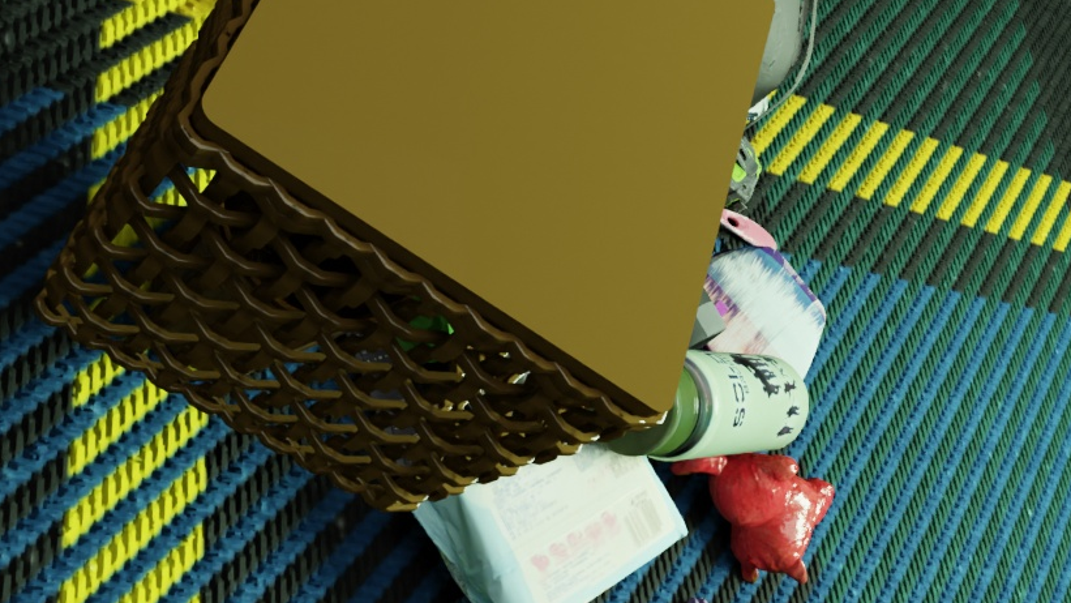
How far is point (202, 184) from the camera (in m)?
0.664
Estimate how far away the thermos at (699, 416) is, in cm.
84.5
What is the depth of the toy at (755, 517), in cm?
94.0
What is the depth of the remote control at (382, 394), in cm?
83.1
